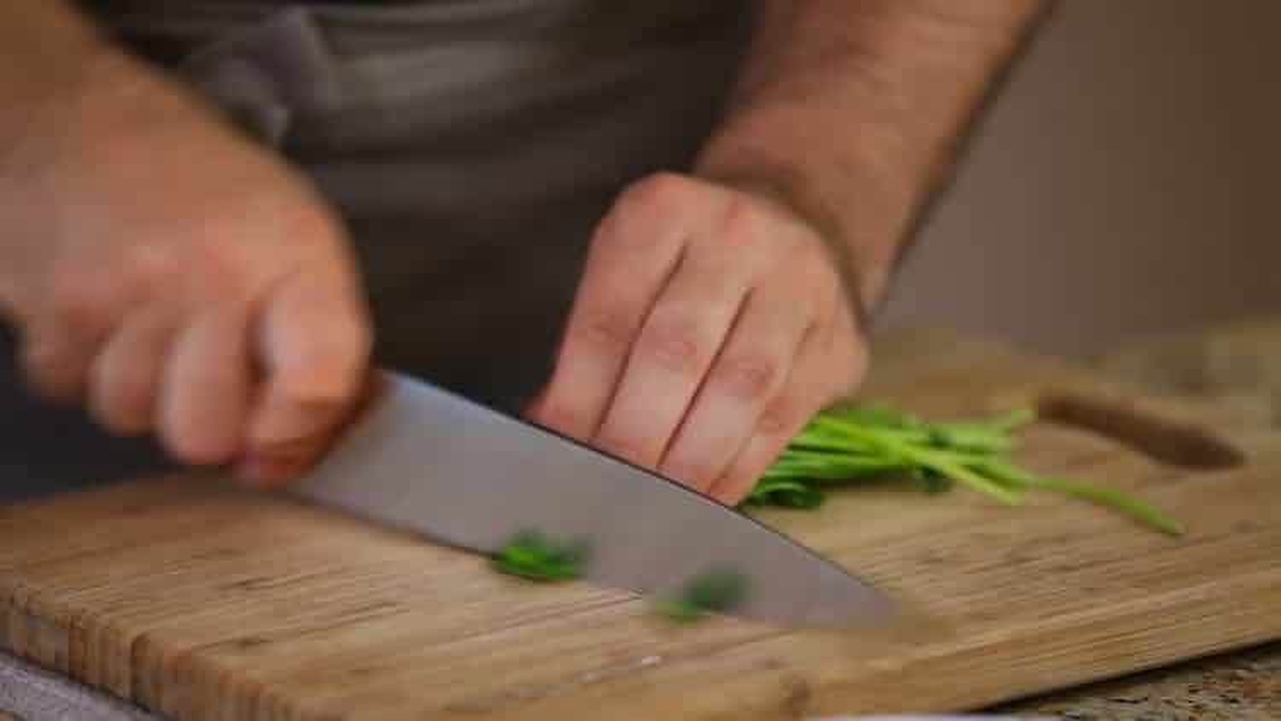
How far from the camera would you say the chopped herb piece at (540, 557) is? Roughly is fine.
109 cm
How far from the camera would you say the chef's knife at (569, 501) is? Roughly is fine.
108 cm
How far from the camera would you say point (668, 291) is? Roughly is fine.
110 cm
How far from the camera would you say point (1030, 568) is? Roughly is fine.
110 cm
